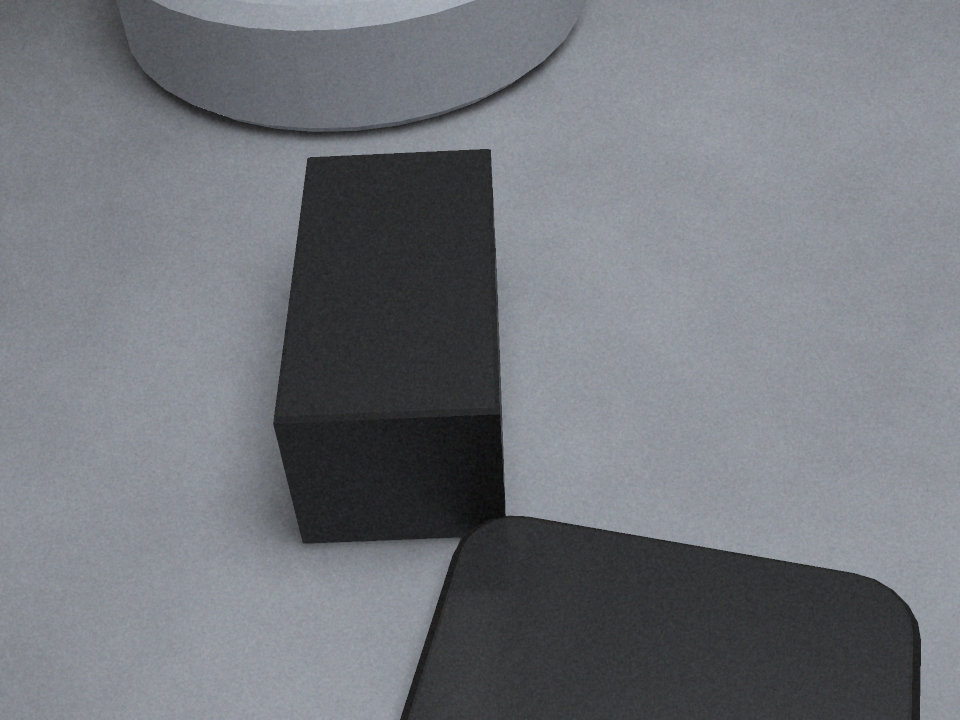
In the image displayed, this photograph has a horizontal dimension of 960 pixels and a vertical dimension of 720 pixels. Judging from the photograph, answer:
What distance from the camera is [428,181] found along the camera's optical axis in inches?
9.66

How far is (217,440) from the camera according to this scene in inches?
9.75

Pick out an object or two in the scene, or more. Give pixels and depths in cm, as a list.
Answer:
- box (393, 350): 21.4 cm

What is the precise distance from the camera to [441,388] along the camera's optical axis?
0.681 ft

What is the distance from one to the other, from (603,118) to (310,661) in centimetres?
16.1

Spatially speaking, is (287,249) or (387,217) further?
(287,249)

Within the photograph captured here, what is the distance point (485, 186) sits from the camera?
244 mm

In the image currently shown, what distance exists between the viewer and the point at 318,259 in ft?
0.758

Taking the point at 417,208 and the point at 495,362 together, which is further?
the point at 417,208

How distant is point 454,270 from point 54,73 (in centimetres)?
16.8

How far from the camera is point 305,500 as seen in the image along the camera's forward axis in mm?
220

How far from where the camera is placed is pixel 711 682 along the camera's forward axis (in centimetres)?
19.8

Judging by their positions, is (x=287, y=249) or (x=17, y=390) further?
(x=287, y=249)

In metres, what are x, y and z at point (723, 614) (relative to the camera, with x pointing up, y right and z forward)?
(-0.041, 0.039, 0.206)

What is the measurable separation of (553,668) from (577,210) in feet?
0.403

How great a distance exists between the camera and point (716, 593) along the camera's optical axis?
0.209 m

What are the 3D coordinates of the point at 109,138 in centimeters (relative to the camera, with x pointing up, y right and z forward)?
(5.5, -9.2, 31.9)
